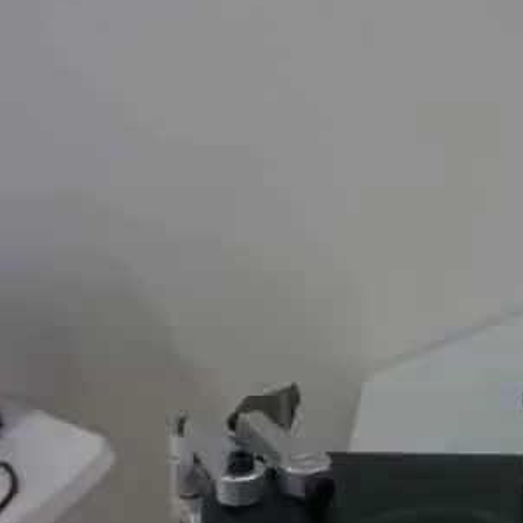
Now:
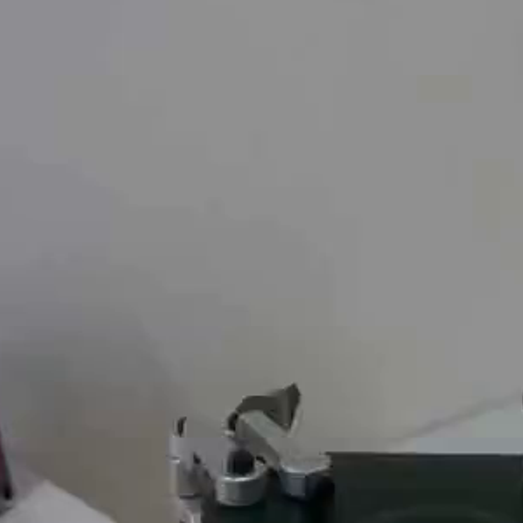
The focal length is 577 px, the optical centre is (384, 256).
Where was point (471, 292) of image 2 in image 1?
[452, 212]
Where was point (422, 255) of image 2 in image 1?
[402, 176]
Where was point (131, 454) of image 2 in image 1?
[120, 388]
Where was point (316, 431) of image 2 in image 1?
[302, 358]
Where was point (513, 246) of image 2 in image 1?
[493, 164]
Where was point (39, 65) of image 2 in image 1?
out of view
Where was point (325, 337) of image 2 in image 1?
[307, 263]
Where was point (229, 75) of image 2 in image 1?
out of view
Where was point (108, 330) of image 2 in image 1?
[88, 265]
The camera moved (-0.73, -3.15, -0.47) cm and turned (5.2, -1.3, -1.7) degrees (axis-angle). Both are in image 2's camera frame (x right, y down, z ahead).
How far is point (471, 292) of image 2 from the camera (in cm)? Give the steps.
Match in image 1: (452, 212)
Lens distortion: small
Corrected for the turn = (452, 212) rotated by (-5.2, 1.3, 1.7) degrees = (466, 267)
Disparity in y = 267 − 292 = -25 px
Pixels from centre = 267 − 256 = 11 px
Depth = (focal length × move down − pixels from centre × move ahead) / disparity = (577 × (-3.15) − 11 × (-0.47)) / (-25) = (-1817.55 − (-5.17)) / (-25) = -1812.38 / (-25) = 72.5 cm
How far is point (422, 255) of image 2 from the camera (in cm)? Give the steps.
Match in image 1: (402, 176)
Lens distortion: small
Corrected for the turn = (402, 176) rotated by (-5.2, 1.3, 1.7) degrees = (416, 230)
Disparity in y = 230 − 255 = -25 px
Pixels from centre = 230 − 256 = -26 px
Depth = (focal length × move down − pixels from centre × move ahead) / disparity = (577 × (-3.15) − (-26) × (-0.47)) / (-25) = (-1817.55 − 12.22) / (-25) = -1829.77 / (-25) = 73.2 cm
